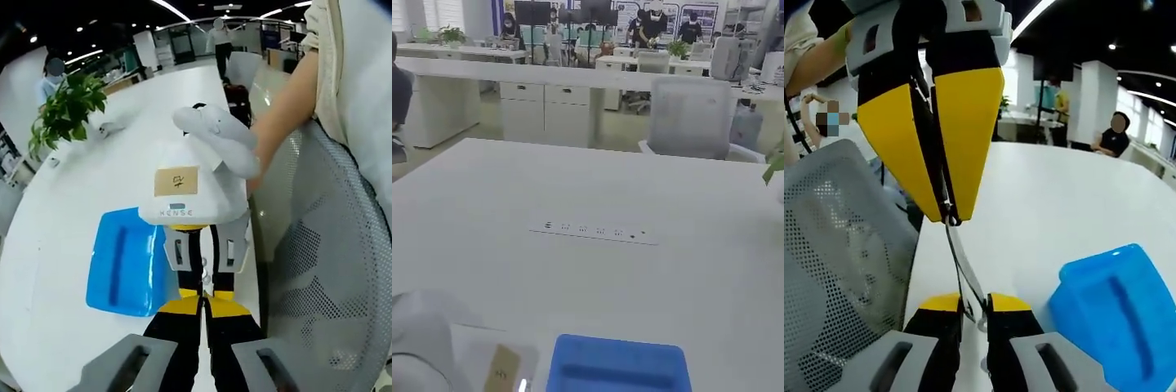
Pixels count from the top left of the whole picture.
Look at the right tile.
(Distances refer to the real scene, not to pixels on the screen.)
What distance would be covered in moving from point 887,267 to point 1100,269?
221 millimetres

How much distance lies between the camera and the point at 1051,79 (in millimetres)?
1317

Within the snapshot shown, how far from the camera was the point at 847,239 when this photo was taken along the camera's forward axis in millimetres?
125

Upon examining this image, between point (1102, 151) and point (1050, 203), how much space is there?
1906 mm

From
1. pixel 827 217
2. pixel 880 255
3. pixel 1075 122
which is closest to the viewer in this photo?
pixel 827 217

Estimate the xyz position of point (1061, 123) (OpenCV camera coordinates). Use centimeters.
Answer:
(102.9, -93.2, 188.6)

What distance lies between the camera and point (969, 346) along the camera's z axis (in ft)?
0.333

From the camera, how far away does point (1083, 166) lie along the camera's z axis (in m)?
0.491

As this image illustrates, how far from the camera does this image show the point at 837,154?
0.435ft

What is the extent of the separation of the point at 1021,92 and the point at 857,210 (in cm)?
435.7

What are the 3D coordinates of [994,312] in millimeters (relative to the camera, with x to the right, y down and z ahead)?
(7, 56, 69)

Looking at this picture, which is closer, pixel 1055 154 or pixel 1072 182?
pixel 1072 182

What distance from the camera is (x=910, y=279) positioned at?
15.6cm

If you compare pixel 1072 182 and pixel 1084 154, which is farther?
pixel 1084 154

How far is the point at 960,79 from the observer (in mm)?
42

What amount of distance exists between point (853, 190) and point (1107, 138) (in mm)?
2254

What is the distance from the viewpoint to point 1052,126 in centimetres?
185.1
